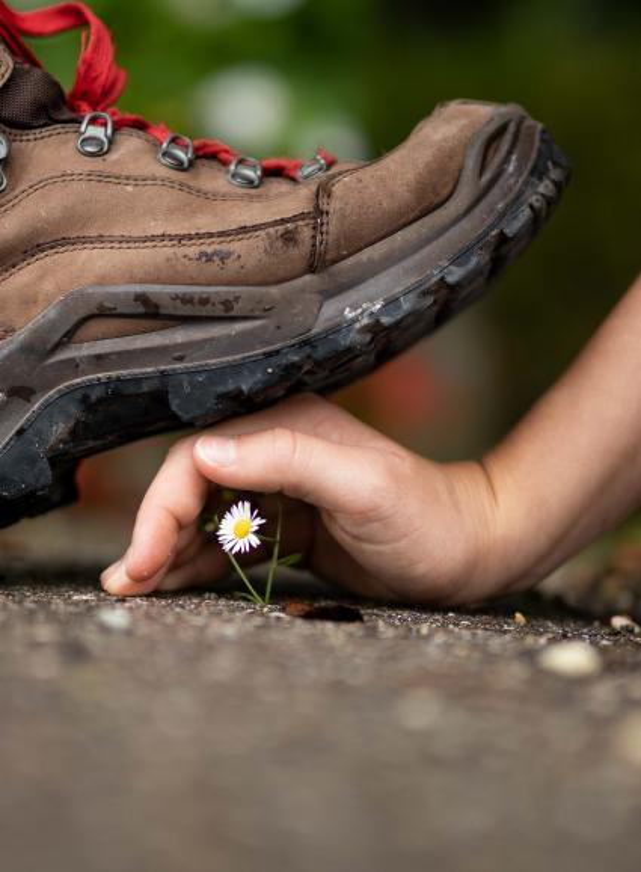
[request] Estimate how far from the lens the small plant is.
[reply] 28.4 inches.
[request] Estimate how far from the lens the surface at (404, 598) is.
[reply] 29.5 inches.
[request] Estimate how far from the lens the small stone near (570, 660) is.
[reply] 23.1 inches.
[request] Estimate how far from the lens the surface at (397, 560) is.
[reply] 28.3 inches.
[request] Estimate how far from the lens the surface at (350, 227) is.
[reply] 28.5 inches.
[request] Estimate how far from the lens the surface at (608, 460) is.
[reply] 29.3 inches.
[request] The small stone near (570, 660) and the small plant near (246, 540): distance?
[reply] 6.9 inches.
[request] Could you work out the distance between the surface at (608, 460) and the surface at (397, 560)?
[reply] 3.9 inches.
